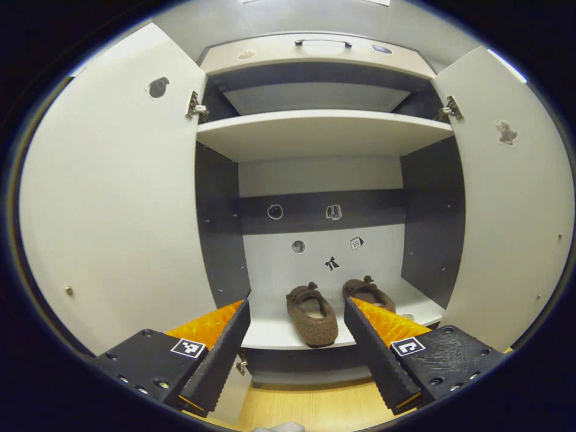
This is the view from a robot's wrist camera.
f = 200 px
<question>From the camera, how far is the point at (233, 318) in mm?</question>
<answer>roughly 111 millimetres</answer>
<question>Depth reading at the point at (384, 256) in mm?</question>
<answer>roughly 554 millimetres</answer>
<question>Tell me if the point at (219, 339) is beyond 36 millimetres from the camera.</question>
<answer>yes</answer>
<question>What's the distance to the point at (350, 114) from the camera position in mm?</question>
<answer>roughly 256 millimetres</answer>
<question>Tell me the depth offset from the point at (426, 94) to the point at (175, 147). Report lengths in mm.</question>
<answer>roughly -40 millimetres</answer>
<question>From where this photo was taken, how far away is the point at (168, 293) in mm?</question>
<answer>roughly 184 millimetres</answer>
